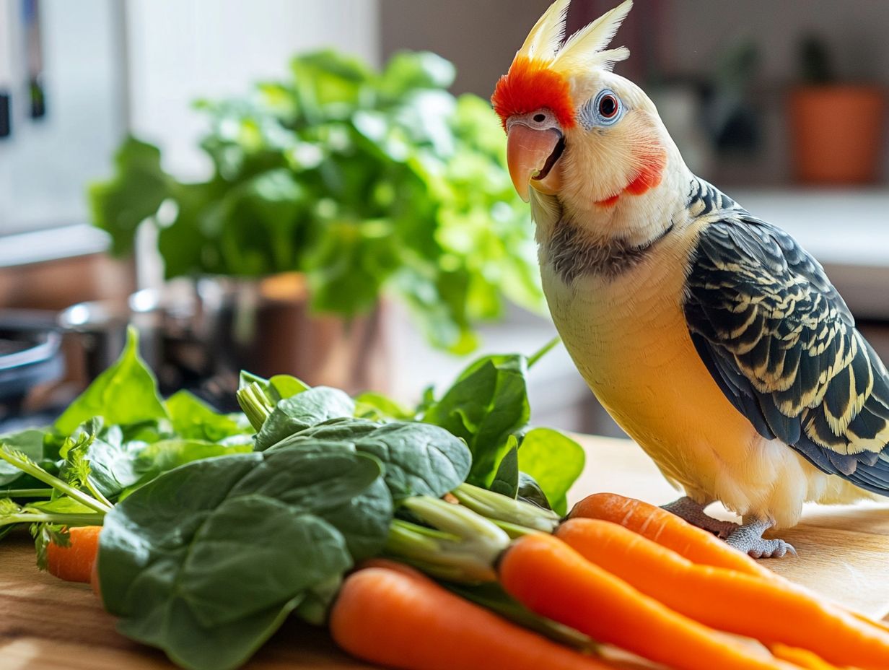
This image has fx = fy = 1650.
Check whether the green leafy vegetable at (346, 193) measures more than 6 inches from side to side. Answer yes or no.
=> Yes
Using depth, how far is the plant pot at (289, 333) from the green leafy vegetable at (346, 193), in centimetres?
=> 11.0 centimetres
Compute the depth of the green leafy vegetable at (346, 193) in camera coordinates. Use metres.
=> 1.197 metres
